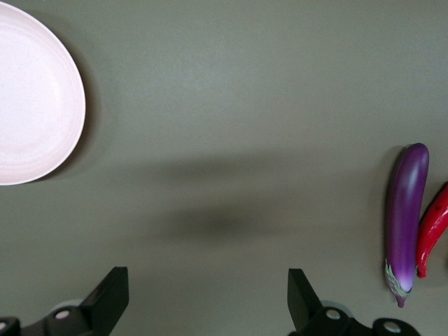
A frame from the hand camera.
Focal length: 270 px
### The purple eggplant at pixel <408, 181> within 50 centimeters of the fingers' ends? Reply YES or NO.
YES

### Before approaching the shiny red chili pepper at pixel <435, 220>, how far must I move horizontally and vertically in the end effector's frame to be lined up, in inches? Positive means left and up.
(-12.2, -1.1)

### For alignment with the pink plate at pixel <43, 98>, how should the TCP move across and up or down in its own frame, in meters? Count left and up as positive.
(0.204, 0.133)

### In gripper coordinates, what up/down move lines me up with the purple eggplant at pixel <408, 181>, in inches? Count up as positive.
1.2

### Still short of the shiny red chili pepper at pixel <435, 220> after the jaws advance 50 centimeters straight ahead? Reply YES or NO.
NO

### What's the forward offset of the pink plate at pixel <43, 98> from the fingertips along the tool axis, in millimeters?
161

